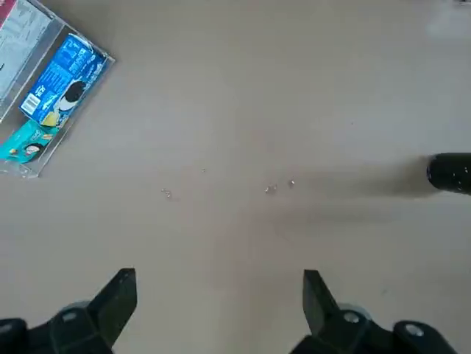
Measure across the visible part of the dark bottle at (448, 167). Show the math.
Actual size ≈ 8.1 cm
Edges: (448, 153), (448, 190)
Size in pixels = 190 - 153 = 37 px
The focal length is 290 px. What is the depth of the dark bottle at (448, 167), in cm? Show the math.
Depth = focal length · actual size / size in pixels = 290 · 8.1 / 37 = 63.5 cm
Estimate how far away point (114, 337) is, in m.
0.12
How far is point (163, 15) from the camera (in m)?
0.60
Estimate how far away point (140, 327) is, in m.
0.67
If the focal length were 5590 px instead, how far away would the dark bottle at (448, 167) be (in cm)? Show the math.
Depth = focal length · actual size / size in pixels = 5590 · 8.1 / 37 = 1223.8 cm
